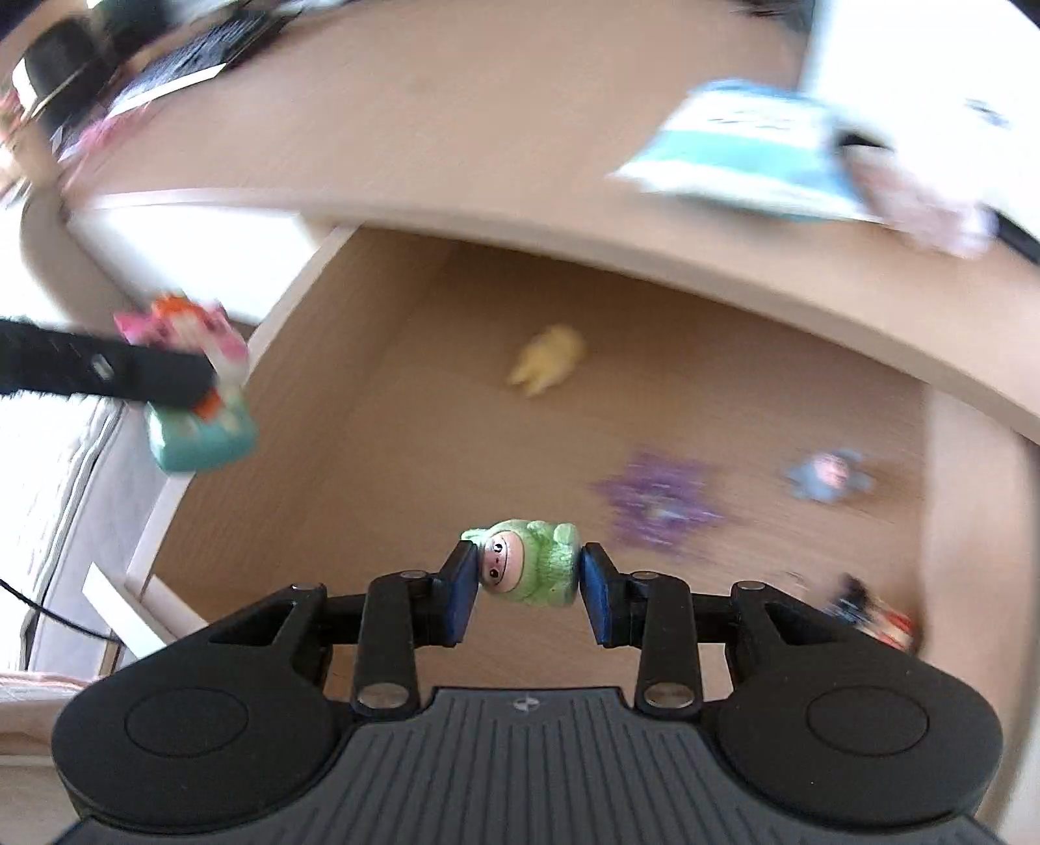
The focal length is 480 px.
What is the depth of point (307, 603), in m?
0.079
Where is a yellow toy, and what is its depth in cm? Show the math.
Position in the image: (550, 368)
Opposite edges: (528, 343), (564, 379)
Apparent span = √((564 - 528)² + (379 - 343)²) = 51 px
Real span ≈ 3.2 cm
Distance = focal length × real span / apparent span = 480 × 3.2 / 51 = 30.1 cm
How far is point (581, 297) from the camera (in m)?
0.325
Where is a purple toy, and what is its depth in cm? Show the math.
Position in the image: (657, 498)
Opposite edges: (639, 451), (681, 548)
Apparent span = √((681 - 639)² + (548 - 451)²) = 106 px
Real span ≈ 6.1 cm
Distance = focal length × real span / apparent span = 480 × 6.1 / 106 = 27.6 cm
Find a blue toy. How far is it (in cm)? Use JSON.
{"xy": [829, 478], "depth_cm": 25.2}
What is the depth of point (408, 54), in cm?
31.8
